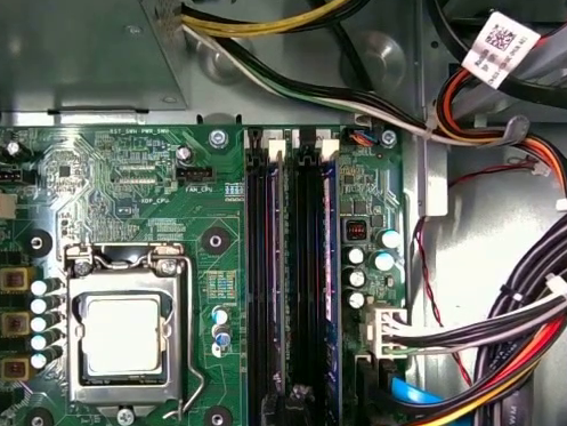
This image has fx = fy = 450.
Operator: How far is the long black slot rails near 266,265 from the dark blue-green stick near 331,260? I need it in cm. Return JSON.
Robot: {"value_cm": 2.9}
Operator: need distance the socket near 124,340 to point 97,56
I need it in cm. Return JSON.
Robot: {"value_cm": 10.8}
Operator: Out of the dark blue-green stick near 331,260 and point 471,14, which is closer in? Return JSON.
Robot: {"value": "dark blue-green stick near 331,260"}
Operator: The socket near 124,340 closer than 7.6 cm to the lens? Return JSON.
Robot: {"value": false}
